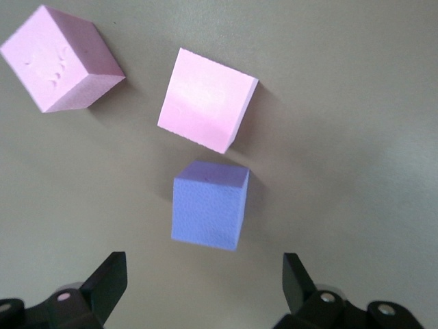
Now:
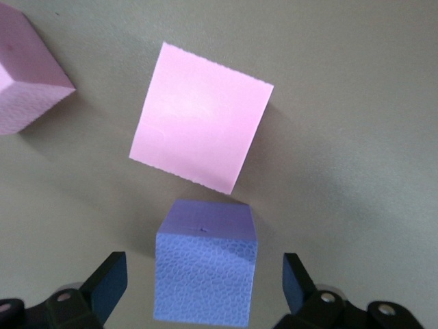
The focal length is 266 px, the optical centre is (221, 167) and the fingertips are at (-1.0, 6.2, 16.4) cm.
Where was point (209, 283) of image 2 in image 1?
[208, 216]
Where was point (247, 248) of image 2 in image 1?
[235, 193]
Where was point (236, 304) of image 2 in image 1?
[226, 233]
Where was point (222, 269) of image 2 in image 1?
[217, 207]
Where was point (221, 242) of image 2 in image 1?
[217, 187]
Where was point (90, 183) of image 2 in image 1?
[133, 144]
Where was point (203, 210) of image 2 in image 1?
[212, 167]
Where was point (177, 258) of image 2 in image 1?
[187, 197]
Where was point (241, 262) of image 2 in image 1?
[231, 203]
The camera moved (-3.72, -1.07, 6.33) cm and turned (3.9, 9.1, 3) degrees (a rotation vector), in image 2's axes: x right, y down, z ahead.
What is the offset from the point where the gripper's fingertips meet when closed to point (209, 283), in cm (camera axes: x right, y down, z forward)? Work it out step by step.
In image 1: (208, 216)
Lens distortion: small
With the camera's turn undone = (208, 216) rotated by (-3.9, -9.1, -3) degrees = (168, 238)
Disparity in y = 238 − 283 = -45 px
Pixels from centre = 238 − 167 = 71 px
Depth = (focal length × move down − pixels from centre × move ahead) ÷ disparity = (266 × (-1.07) − 71 × 6.33) ÷ (-45) = (-284.62 − 449.43) ÷ (-45) = -734.05 ÷ (-45) = 16.3 cm
Right of the camera = (x − centre x) × depth ÷ focal length = (209 − 221) × 16.3 ÷ 266 = -0.7 cm
Down from the camera = (y − centre y) × depth ÷ focal length = (283 − 167) × 16.3 ÷ 266 = 7.1 cm
From the fingertips = (right, down, depth) − fingertips = (-0.7, 7.1, 16.3) − (-1.0, 6.2, 16.4) = (0.3, 0.9, -0.1) cm
Would the fingertips close on that exact spot? yes
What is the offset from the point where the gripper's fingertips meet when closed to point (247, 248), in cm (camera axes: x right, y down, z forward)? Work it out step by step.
In image 1: (235, 193)
Lens distortion: small
With the camera's turn undone = (235, 193) rotated by (-3.9, -9.1, -3) degrees = (194, 212)
Disparity in x = 194 − 247 = -53 px
Pixels from centre = 194 − 221 = -27 px
Depth = (focal length × move right − pixels from centre × move ahead) ÷ disparity = (266 × (-3.72) − (-27) × 6.33) ÷ (-53) = (-989.52 − (-170.91)) ÷ (-53) = -818.61 ÷ (-53) = 15.4 cm
Right of the camera = (x − centre x) × depth ÷ focal length = (247 − 221) × 15.4 ÷ 266 = 1.5 cm
Down from the camera = (y − centre y) × depth ÷ focal length = (248 − 167) × 15.4 ÷ 266 = 4.7 cm
From the fingertips = (right, down, depth) − fingertips = (1.5, 4.7, 15.4) − (-1.0, 6.2, 16.4) = (2.5, -1.5, -1.0) cm
Would the fingertips close on that exact spot? maybe
